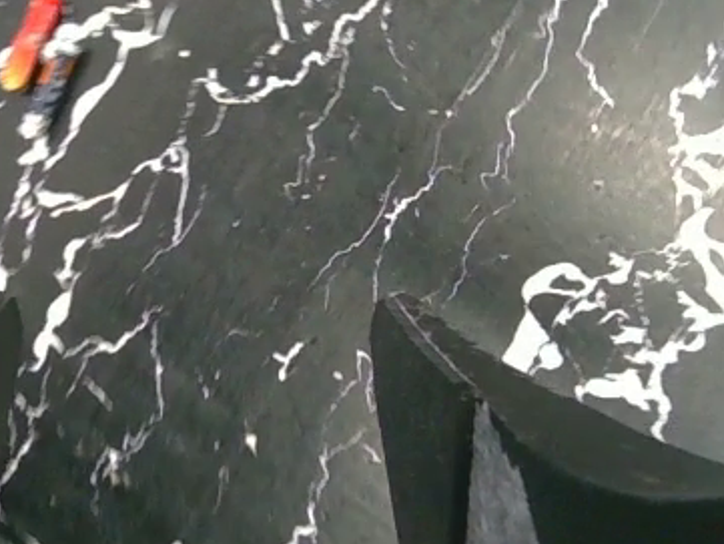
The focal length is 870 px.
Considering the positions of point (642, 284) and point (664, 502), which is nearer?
point (664, 502)

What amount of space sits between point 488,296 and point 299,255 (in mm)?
69

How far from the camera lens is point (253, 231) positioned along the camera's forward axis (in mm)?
327

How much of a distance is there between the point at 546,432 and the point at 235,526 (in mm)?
267

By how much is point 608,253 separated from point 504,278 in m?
0.03

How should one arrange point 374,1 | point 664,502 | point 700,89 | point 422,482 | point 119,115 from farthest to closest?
point 119,115 > point 374,1 > point 700,89 > point 422,482 > point 664,502

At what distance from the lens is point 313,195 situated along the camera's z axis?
0.32 m

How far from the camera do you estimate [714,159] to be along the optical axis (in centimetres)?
28.9

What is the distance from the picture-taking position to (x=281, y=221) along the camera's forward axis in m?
0.33

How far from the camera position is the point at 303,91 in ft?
1.05

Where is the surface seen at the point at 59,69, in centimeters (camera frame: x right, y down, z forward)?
(-12.4, -8.3, 33.8)

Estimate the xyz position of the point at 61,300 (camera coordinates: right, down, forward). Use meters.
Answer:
(-0.125, 0.012, 0.349)

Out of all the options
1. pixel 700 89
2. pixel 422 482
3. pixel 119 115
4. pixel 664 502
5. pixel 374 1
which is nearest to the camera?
pixel 664 502

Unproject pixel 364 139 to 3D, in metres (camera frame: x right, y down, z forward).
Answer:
(0.000, -0.048, 0.316)

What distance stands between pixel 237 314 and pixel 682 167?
6.35 inches

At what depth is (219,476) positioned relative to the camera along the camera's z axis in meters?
0.34

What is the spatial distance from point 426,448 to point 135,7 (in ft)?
0.90

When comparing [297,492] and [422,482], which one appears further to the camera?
[297,492]

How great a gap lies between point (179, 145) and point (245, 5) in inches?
2.36

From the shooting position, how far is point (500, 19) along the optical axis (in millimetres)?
302

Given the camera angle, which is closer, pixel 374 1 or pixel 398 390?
pixel 398 390

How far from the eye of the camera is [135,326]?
1.119ft

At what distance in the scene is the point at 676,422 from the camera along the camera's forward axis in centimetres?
29.5
